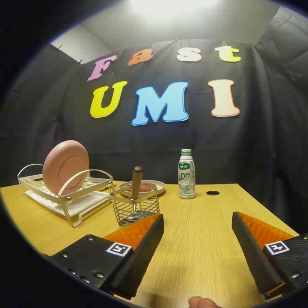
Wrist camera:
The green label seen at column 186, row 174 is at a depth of 46 cm.
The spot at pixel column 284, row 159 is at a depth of 46 cm.
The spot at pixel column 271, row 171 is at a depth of 56 cm.
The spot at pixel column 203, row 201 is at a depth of 40 cm.
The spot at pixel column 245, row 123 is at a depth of 62 cm.
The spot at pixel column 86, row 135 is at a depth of 95 cm.
